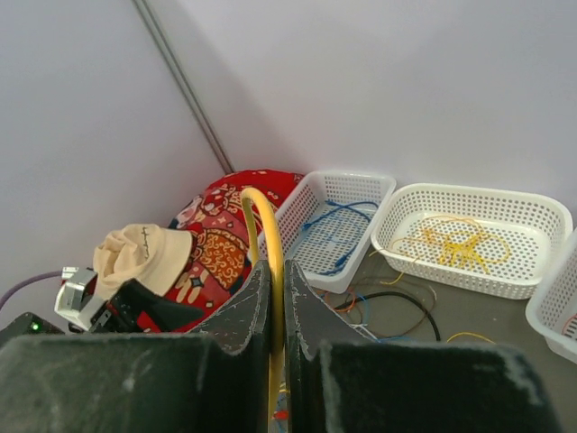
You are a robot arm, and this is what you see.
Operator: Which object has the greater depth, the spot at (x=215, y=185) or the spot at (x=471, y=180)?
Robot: The spot at (x=215, y=185).
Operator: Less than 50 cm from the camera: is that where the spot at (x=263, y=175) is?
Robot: No.
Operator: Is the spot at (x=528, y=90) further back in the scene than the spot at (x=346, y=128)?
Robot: No.
